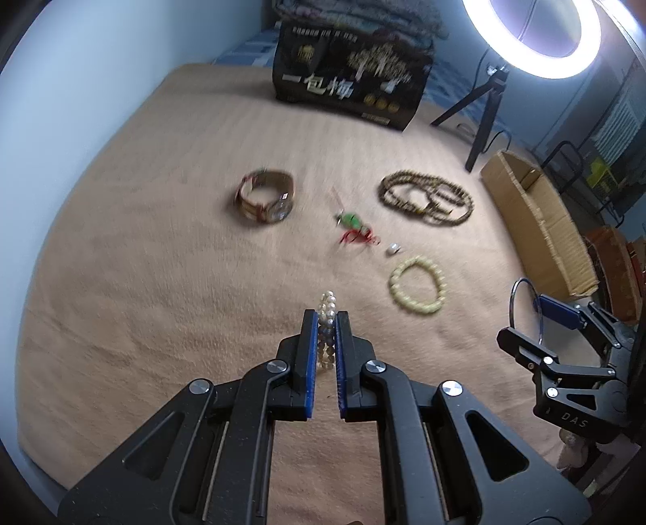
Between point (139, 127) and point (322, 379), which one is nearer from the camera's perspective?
point (322, 379)

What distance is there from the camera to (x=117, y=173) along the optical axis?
22.6 centimetres

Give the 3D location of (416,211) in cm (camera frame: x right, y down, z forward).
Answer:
(10.8, -5.0, 27.3)

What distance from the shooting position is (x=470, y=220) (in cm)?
29.6

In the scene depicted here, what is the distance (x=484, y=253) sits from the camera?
0.272 m

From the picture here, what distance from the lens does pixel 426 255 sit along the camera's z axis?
251mm

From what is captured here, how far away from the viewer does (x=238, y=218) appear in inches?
9.09

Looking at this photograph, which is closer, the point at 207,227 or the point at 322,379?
the point at 322,379

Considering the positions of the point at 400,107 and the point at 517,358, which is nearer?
the point at 517,358

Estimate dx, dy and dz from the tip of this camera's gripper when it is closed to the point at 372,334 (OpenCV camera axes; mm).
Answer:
(42, 33, 71)

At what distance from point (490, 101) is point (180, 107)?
52.0cm

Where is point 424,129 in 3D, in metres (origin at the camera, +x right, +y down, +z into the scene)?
(0.190, -0.235, 0.399)

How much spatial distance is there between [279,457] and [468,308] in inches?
9.05

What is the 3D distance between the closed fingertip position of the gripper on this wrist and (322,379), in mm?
79

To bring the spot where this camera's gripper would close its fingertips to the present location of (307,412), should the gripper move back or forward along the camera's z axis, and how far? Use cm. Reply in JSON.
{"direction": "back", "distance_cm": 7.0}

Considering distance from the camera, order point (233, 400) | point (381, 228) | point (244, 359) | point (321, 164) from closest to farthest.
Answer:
point (233, 400) → point (244, 359) → point (381, 228) → point (321, 164)

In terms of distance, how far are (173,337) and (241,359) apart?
61mm

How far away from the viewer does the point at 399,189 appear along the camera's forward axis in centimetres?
29.4

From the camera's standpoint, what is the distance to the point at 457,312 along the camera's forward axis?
8.84 inches

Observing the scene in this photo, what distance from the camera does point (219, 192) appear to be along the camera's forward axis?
241 mm

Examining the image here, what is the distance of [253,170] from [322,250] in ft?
0.412

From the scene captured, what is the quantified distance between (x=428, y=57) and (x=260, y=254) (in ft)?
1.196

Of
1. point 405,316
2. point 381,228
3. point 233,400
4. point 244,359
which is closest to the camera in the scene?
point 233,400

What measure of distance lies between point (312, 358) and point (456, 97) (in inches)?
35.97

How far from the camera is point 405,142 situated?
1.168ft

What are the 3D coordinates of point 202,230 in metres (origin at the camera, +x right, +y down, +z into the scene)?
(-0.116, -0.023, 0.217)

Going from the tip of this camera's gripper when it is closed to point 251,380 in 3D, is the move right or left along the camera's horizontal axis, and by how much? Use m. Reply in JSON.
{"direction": "left", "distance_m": 0.021}
